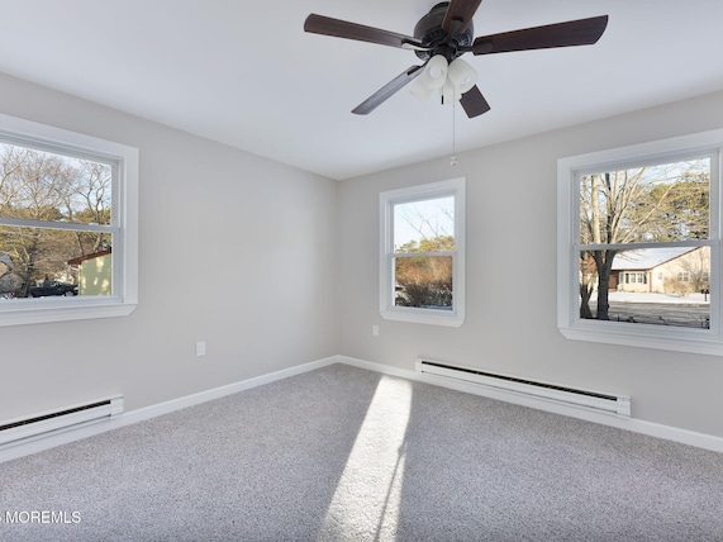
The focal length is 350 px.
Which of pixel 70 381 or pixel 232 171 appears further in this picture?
pixel 232 171

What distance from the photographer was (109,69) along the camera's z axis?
2052mm

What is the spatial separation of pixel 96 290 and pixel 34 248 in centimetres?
45

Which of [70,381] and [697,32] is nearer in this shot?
[697,32]

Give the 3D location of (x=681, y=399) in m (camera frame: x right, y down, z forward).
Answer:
(2.22, 0.89, 2.41)

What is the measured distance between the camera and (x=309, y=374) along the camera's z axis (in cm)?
389

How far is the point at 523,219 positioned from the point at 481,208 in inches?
15.6

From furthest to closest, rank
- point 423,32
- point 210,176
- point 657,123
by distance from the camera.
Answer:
1. point 210,176
2. point 657,123
3. point 423,32

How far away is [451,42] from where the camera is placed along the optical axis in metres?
1.48

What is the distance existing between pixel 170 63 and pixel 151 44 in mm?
164

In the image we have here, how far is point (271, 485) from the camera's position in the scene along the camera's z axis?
6.18 feet

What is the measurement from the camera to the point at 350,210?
14.2 ft

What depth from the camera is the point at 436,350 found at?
11.8 ft

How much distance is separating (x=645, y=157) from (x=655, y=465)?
6.86 ft

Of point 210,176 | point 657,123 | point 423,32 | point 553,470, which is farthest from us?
point 210,176

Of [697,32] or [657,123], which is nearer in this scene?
[697,32]

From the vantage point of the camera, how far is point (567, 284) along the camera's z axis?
2.85m

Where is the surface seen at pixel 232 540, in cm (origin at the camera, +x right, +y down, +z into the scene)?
(-57, 118, 151)

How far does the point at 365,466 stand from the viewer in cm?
207

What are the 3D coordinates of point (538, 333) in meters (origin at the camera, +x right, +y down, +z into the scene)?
(1.53, 0.54, 3.00)

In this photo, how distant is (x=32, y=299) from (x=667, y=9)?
3.89m

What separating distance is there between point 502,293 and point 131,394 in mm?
3190

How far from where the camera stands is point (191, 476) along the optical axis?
6.43 feet
